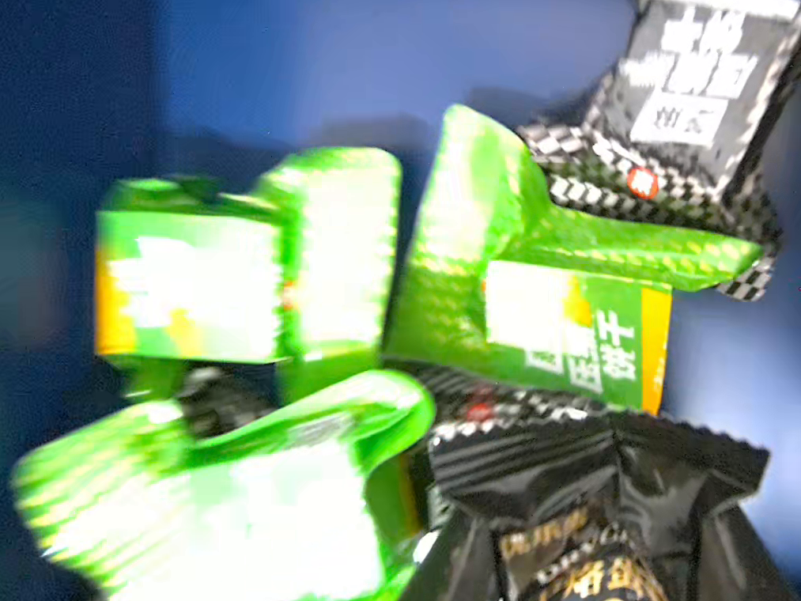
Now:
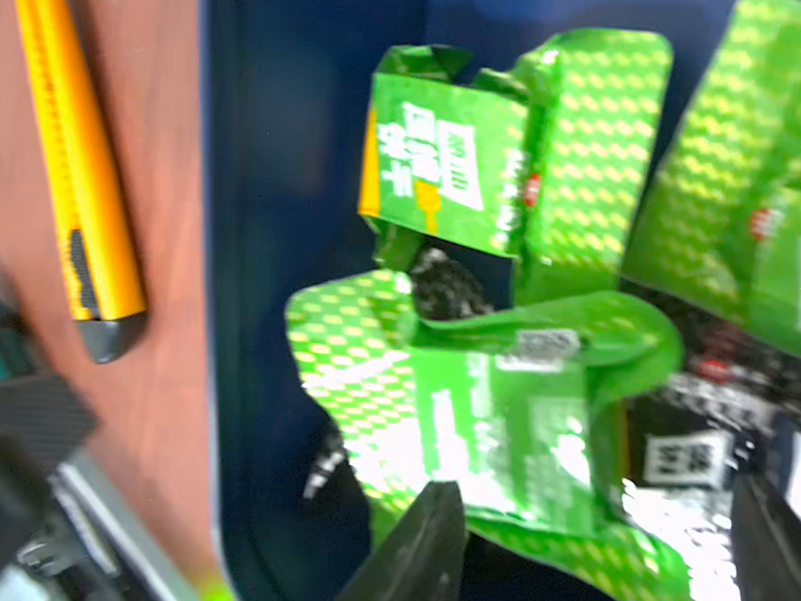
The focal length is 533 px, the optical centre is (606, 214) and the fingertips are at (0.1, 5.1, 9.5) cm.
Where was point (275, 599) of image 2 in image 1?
out of view
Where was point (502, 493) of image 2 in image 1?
[292, 583]
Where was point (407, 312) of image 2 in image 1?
[172, 440]
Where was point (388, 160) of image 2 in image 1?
[127, 295]
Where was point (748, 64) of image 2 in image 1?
[459, 167]
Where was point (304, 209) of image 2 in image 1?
[31, 362]
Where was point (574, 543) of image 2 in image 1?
out of view
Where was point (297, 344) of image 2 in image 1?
[35, 509]
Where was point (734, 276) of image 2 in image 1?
[482, 332]
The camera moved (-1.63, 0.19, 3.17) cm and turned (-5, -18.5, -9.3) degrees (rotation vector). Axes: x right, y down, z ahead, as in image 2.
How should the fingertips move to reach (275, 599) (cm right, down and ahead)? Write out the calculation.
Match in image 1: out of view, so can't triangulate
Depth by eye ≈ 11.8 cm
Right of the camera ≈ -7.3 cm
Down from the camera ≈ 8.0 cm
From the fingertips = (right, down, depth) − fingertips = (-7.3, 8.0, 11.8) − (0.1, 5.1, 9.5) = (-7.4, 2.9, 2.3) cm
Between the fingers? no
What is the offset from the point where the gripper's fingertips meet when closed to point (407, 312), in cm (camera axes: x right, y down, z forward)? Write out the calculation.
Match in image 1: (172, 440)
Lens distortion: small
Corrected for the turn = (172, 440) rotated by (5, 18.5, 9.3) degrees = (391, 307)
Shift in x = 391 − 407 = -16 px
Pixels from centre = 391 − 606 = -215 px
Depth = (focal length × move right − pixels from centre × move ahead) ÷ shift = (533 × (-1.63) − (-215) × 3.17) ÷ (-16) = (-868.79 − (-681.55)) ÷ (-16) = -187.24 ÷ (-16) = 11.7 cm
Right of the camera ≈ -4.4 cm
Down from the camera ≈ 2.0 cm
From the fingertips = (right, down, depth) − fingertips = (-4.4, 2.0, 11.7) − (0.1, 5.1, 9.5) = (-4.5, -3.1, 2.2) cm
Between the fingers? no
